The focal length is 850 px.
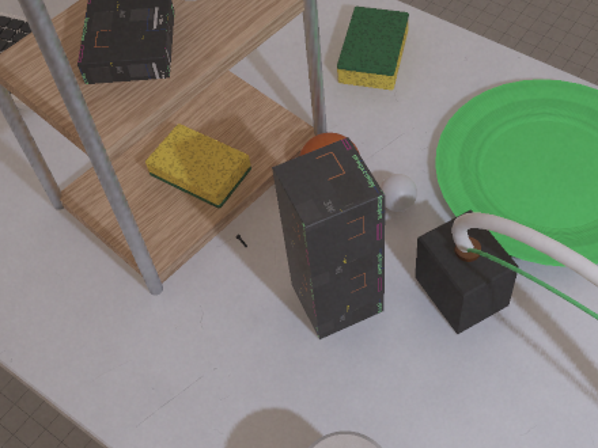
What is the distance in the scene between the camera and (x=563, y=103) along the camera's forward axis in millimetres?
945

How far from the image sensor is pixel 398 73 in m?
1.003

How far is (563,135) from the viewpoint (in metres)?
0.930

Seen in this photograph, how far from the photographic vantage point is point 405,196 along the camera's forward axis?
0.866 m

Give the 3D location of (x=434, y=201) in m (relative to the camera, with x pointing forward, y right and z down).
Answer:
(0.899, 0.143, -0.024)

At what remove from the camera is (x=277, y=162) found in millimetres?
923

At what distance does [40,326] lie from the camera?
33.62 inches

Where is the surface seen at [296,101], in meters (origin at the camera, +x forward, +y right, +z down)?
(0.991, -0.002, -0.144)

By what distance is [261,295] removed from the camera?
0.854m

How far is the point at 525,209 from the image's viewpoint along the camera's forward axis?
0.880 meters

